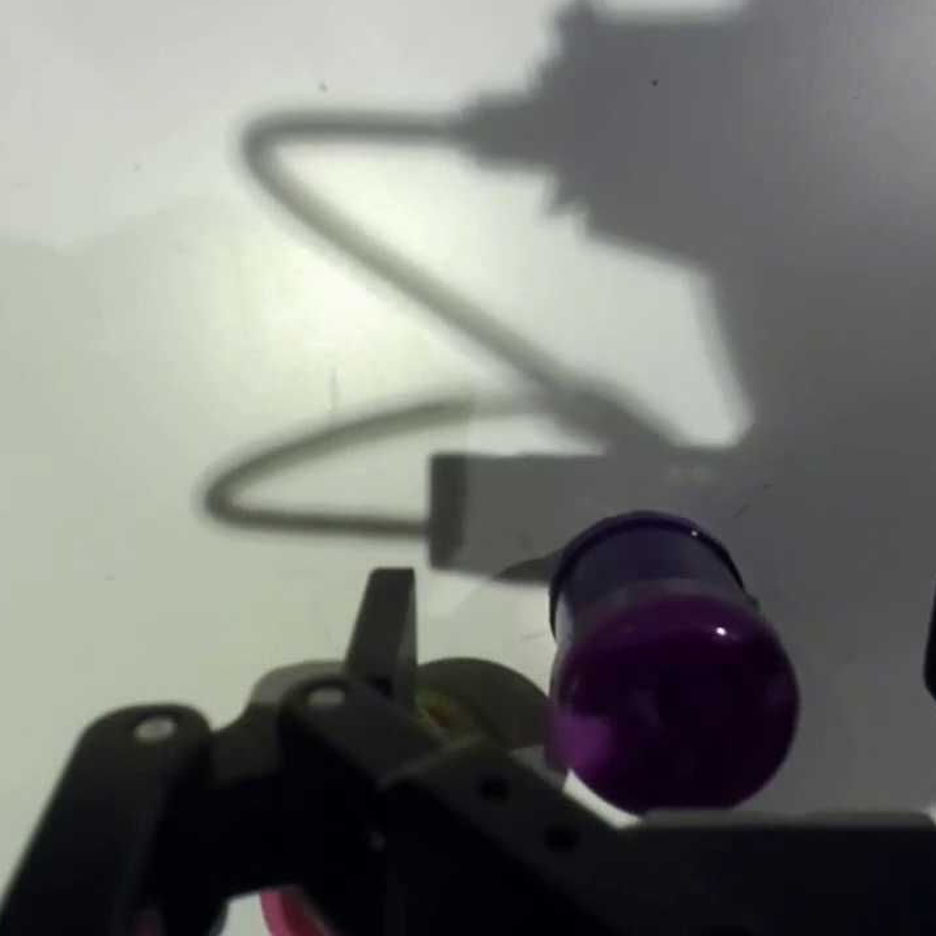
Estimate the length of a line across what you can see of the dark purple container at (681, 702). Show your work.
True span ≈ 4.3 cm
Edges: (553, 663), (791, 663)
Apparent span = 791 − 553 = 238 px
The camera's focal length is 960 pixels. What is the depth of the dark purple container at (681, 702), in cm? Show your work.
Depth = focal length × true span / apparent span = 960 × 4.3 / 238 = 17.3 cm
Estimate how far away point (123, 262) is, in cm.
21.5
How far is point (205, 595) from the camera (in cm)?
23.4
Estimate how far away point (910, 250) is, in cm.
20.6
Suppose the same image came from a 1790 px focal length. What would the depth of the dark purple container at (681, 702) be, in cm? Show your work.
Depth = focal length × true span / apparent span = 1790 × 4.3 / 238 = 32.3 cm
